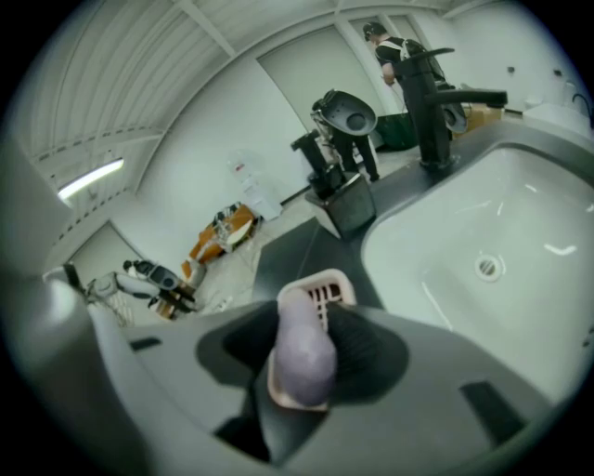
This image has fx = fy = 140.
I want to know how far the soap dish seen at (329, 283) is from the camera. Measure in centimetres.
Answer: Estimated at 14.4 cm.
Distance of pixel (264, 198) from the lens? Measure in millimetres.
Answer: Approximately 2346 mm.
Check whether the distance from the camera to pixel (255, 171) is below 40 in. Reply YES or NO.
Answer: NO
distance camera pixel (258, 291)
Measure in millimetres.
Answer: Depth: 225 mm.
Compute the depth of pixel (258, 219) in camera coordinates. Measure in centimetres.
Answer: Depth: 296.1 cm.
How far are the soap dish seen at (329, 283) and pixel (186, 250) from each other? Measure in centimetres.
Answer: Somewhere around 432.1 cm.
